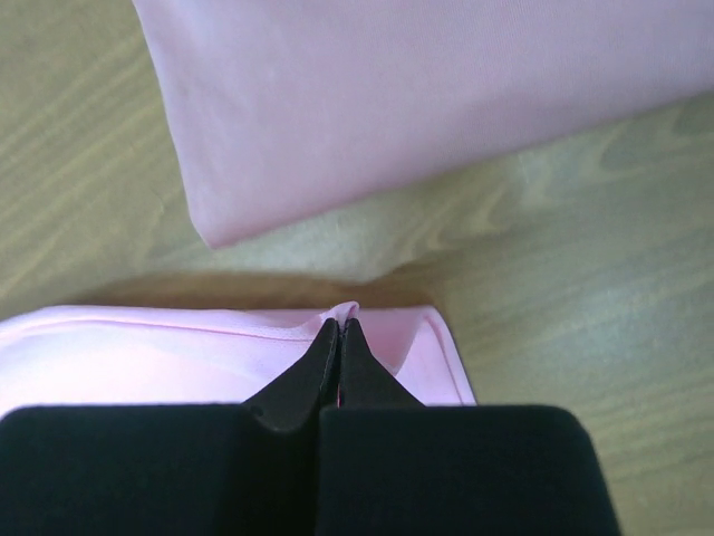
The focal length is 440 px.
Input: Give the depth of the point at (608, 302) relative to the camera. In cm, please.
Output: 17.3 centimetres
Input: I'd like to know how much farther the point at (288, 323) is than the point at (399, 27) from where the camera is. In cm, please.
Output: 5.8 centimetres
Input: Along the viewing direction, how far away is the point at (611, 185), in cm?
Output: 16.5 centimetres
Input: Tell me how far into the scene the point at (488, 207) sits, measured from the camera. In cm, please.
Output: 17.7 centimetres
